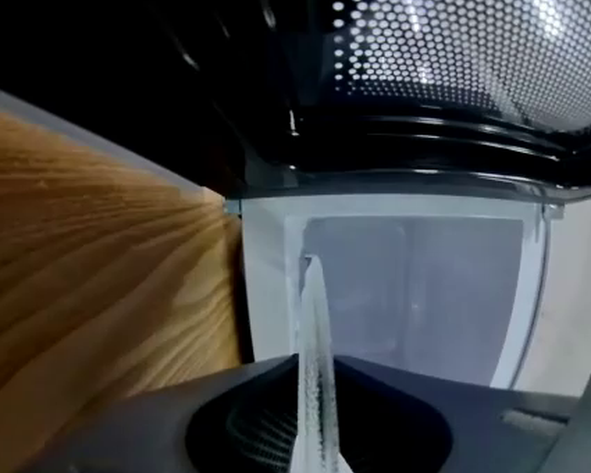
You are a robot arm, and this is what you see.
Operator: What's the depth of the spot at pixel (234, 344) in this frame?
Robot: Somewhere near 14.3 centimetres.
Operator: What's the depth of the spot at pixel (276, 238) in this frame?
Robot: Somewhere near 12.4 centimetres.
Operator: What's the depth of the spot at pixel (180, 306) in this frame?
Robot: Somewhere near 9.3 centimetres.
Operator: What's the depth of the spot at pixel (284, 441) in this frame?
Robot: Somewhere near 7.9 centimetres.
